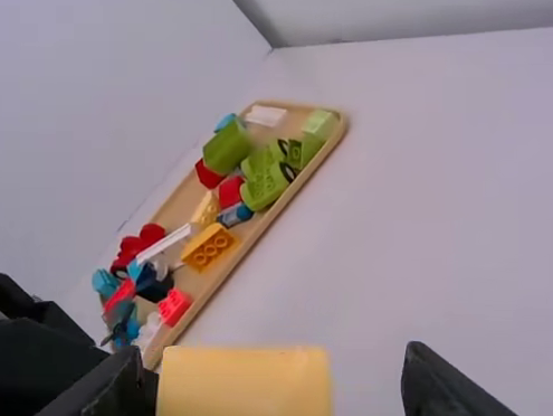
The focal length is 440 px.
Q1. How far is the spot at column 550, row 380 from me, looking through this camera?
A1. 220 millimetres, roughly.

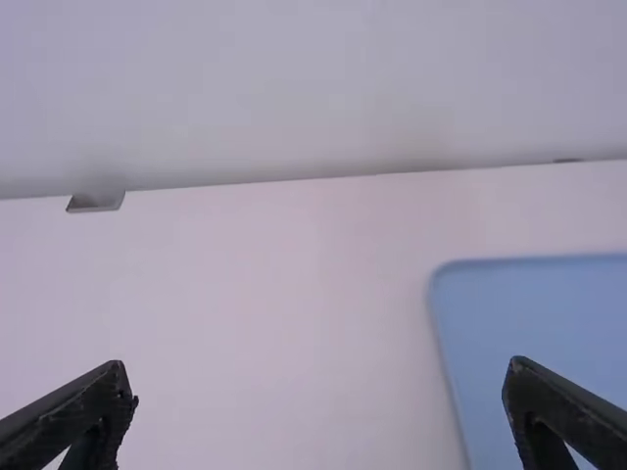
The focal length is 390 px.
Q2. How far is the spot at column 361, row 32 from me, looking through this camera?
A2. 365 millimetres, roughly.

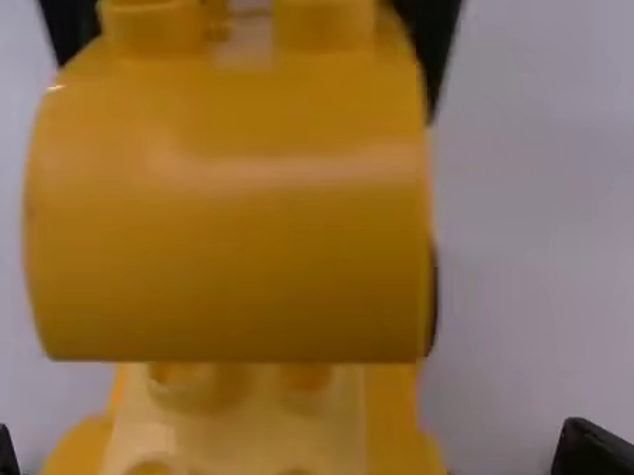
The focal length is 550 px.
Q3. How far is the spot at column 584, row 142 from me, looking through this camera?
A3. 163 millimetres, roughly.

